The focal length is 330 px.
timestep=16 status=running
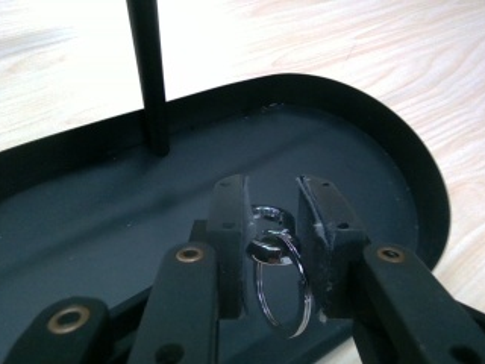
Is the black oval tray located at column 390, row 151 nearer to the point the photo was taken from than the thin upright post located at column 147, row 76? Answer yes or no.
No.
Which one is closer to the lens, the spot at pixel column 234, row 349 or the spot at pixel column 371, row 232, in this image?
The spot at pixel column 234, row 349.
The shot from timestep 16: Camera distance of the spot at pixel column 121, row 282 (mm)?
168 mm.
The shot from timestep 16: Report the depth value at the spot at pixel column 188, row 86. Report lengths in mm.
246 mm.
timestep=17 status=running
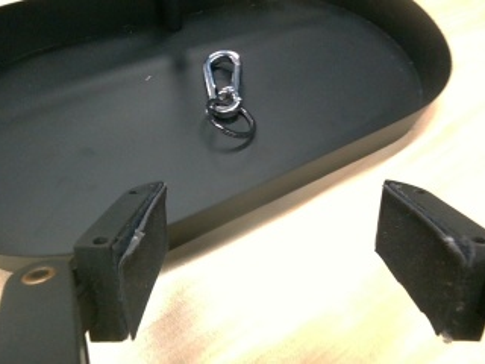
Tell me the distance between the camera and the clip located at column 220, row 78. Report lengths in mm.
204 mm.
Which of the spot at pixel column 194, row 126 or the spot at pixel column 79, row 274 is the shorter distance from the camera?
The spot at pixel column 79, row 274.
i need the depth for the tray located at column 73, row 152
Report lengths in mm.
165 mm.
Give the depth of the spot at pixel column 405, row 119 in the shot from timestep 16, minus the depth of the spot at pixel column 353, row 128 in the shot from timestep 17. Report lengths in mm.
68 mm.
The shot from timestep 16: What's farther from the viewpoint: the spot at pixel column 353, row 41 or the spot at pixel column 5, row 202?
The spot at pixel column 353, row 41.
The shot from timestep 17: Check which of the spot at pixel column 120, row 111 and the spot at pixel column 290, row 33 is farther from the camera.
The spot at pixel column 290, row 33.
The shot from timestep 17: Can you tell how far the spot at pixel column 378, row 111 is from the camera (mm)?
207 mm.
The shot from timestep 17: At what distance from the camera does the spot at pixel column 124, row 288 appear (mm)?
69 mm.
